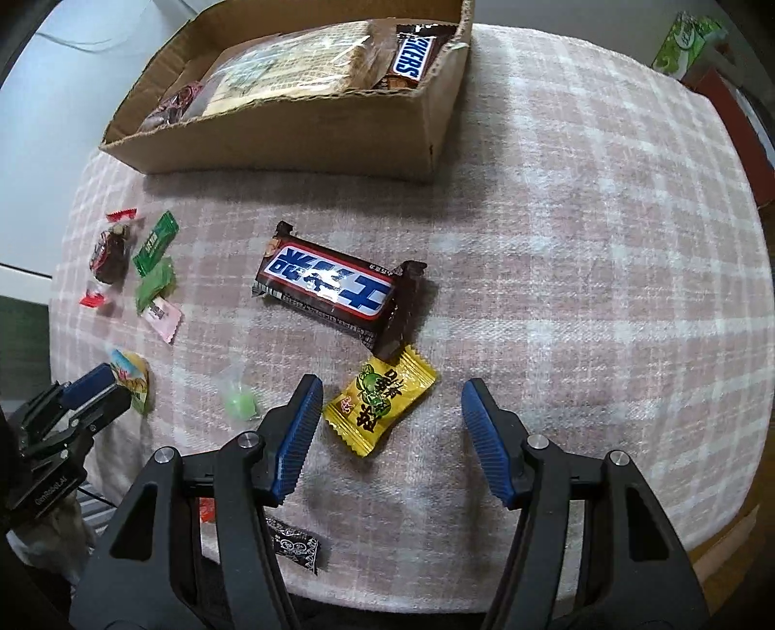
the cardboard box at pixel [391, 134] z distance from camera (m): 0.098
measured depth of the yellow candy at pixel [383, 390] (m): 0.115
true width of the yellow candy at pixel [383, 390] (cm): 2.4
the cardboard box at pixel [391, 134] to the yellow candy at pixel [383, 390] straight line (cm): 9.8
